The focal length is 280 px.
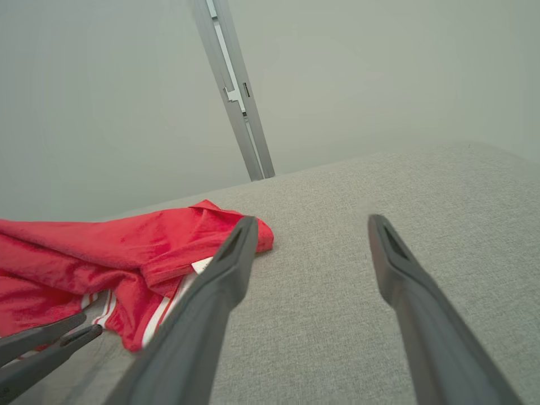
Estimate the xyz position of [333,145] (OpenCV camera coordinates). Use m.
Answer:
(0.181, -0.161, 0.770)

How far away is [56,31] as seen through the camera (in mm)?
652

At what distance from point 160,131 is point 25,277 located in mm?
529

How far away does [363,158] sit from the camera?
1.582ft

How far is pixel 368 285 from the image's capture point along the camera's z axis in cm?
23.8

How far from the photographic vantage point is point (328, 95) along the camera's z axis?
2.316 ft

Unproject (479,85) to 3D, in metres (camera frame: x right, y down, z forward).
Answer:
(0.561, -0.316, 0.671)

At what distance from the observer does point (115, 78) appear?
2.289ft

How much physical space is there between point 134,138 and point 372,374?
77.7 cm

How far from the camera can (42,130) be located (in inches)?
29.86

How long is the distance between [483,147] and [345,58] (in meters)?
0.40

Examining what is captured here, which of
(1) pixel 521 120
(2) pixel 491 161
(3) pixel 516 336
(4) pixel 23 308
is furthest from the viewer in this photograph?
(1) pixel 521 120

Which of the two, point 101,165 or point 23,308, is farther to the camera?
point 101,165

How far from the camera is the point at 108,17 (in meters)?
0.64

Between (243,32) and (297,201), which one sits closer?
(297,201)

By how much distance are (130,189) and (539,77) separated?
118.2 centimetres

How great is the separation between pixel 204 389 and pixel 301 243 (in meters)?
0.25

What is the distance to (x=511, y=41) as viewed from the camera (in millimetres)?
615

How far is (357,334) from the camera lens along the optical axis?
20.7 cm

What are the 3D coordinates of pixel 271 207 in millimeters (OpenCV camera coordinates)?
(4, 8, 392)

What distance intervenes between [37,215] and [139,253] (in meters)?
0.81

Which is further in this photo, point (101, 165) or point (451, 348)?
point (101, 165)

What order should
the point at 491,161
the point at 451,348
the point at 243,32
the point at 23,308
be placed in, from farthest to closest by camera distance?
the point at 243,32, the point at 491,161, the point at 23,308, the point at 451,348
